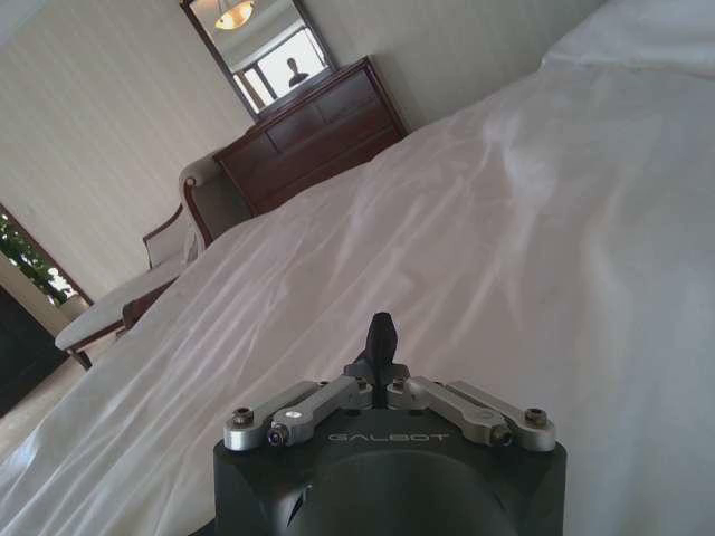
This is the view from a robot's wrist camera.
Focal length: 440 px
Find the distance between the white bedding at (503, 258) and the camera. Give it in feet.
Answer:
1.3 feet
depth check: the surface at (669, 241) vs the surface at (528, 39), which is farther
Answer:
the surface at (528, 39)
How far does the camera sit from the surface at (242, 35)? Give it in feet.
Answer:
9.4 feet
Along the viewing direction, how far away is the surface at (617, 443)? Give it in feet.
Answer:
0.7 feet
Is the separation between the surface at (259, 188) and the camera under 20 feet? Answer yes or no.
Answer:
yes
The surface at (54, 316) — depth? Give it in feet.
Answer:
14.9 feet
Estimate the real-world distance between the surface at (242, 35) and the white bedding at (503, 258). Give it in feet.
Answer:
10.0 feet
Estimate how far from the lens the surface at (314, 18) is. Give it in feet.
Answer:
9.3 feet
